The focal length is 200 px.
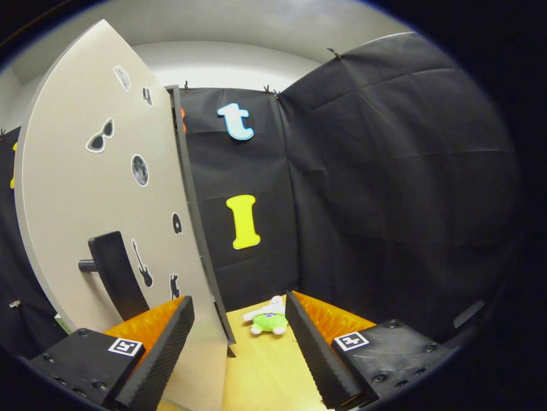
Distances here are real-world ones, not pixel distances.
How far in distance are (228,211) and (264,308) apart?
1.919 ft

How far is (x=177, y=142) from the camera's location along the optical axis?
37.3 cm

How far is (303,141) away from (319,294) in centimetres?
109.2

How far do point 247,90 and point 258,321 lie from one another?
1459 millimetres

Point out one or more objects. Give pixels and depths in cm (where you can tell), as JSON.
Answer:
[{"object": "small toy", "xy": [268, 319], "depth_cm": 60.5}, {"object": "wooden tabletop", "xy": [262, 371]}, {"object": "black cloth wall", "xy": [390, 188], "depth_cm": 69.8}, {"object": "dark handle", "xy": [116, 280]}]

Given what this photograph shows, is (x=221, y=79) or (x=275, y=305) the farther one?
(x=221, y=79)

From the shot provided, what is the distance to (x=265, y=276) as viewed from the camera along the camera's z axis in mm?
1157

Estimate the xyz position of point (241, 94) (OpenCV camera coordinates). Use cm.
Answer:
(-16.6, -81.7, 109.3)

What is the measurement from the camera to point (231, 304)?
104.4 cm

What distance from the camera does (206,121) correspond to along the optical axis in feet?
3.125

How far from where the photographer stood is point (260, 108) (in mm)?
1156

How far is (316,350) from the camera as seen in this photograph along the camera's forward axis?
0.239 feet

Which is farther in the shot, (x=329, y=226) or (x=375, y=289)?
(x=329, y=226)

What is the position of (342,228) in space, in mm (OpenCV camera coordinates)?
(355, 126, 975)

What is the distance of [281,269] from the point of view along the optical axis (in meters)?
1.215

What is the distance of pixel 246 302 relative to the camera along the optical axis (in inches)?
43.20

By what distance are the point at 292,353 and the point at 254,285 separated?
0.670 m

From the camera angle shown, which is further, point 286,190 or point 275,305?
point 286,190
